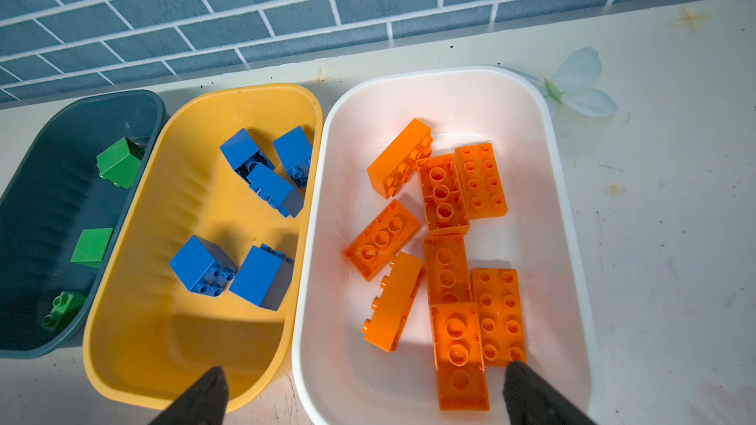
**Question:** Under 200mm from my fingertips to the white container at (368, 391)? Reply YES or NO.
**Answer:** YES

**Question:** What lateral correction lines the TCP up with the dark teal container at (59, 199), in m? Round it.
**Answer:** Left by 0.34m

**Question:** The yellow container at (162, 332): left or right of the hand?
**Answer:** Left

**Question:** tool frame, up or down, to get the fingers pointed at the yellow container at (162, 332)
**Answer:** Down

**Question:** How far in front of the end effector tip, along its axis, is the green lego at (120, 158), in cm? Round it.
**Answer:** About 25cm

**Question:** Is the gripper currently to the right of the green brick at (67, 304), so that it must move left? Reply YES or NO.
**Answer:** YES

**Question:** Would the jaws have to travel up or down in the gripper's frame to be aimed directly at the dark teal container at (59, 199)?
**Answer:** Down

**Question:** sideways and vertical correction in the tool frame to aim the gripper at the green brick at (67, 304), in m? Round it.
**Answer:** Left by 0.27m, down by 0.10m

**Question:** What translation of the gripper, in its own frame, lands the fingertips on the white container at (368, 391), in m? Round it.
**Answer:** Right by 0.01m, down by 0.12m, forward by 0.07m

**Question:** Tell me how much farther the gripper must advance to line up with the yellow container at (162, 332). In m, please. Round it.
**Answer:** About 0.12m

